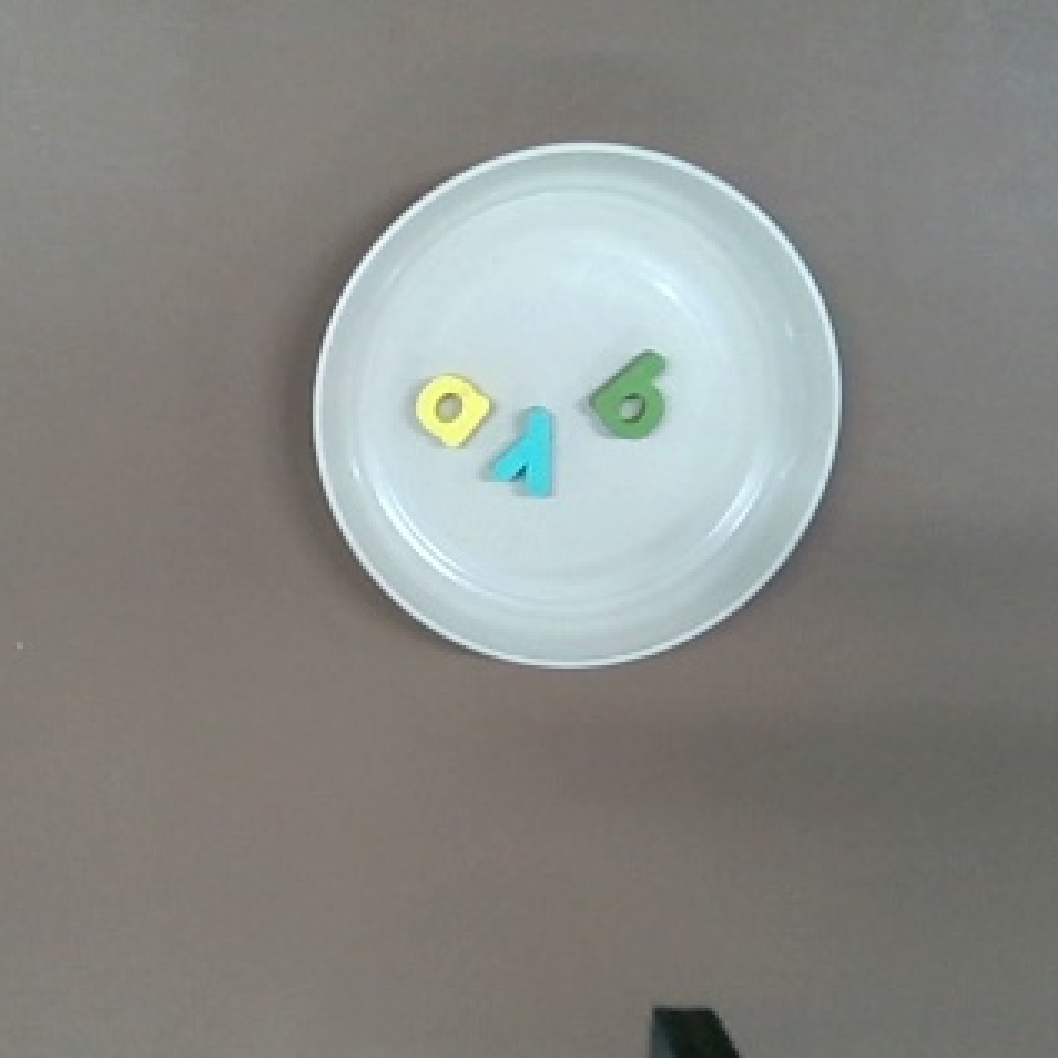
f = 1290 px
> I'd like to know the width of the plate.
approximately 198mm
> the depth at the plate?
approximately 513mm
